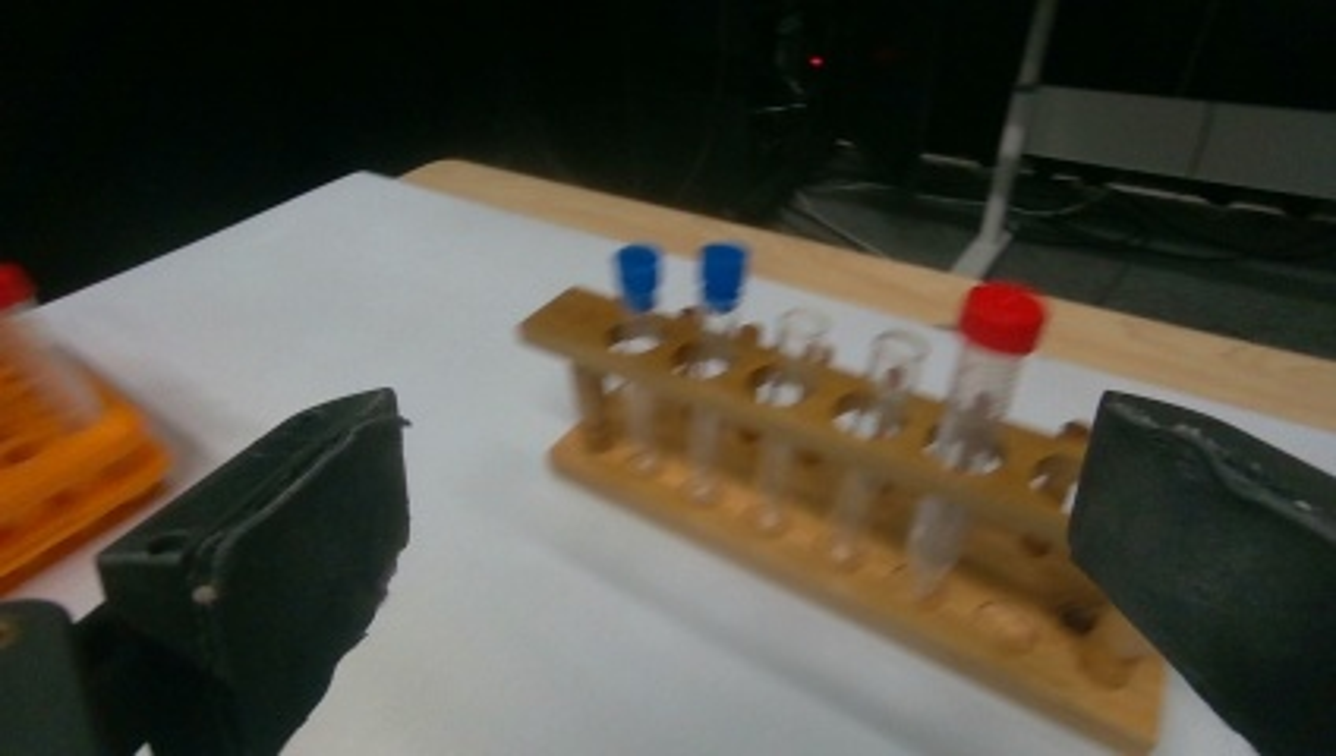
Question: Which vertical direction in the image is the end red-capped tube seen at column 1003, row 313 from the brown wooden tube rack seen at column 1019, row 622? Answer up or down.
Answer: up

Question: Is the end red-capped tube over 0.009 m across? Return a boolean.
Answer: true

